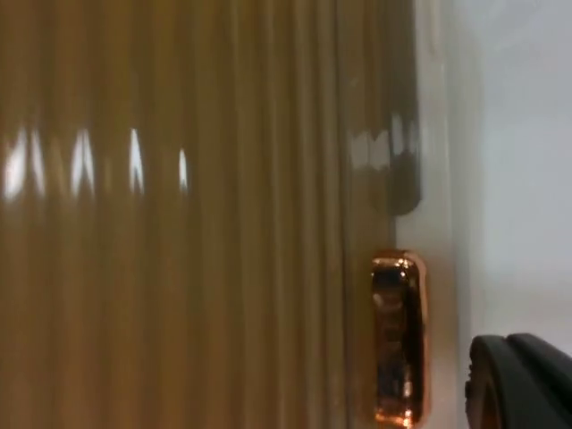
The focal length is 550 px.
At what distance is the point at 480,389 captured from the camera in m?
0.117

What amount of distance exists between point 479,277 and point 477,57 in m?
0.105

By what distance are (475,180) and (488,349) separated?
0.482ft

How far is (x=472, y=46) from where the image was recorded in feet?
0.866

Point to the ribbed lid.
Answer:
(179, 269)

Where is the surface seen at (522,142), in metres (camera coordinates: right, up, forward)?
(0.106, 0.037, 0.252)

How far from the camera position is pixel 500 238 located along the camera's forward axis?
0.258 meters

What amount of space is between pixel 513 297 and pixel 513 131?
7.6 cm

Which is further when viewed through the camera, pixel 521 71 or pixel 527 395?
pixel 521 71

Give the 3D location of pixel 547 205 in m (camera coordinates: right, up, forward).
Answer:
(0.115, 0.009, 0.246)

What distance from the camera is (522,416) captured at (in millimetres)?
109

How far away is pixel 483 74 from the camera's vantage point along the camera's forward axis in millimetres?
261

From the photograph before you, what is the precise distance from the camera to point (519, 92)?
0.252m

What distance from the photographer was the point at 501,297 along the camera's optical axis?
259 mm

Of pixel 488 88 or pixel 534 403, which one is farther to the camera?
pixel 488 88

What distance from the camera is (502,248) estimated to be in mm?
257

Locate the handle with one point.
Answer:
(398, 340)
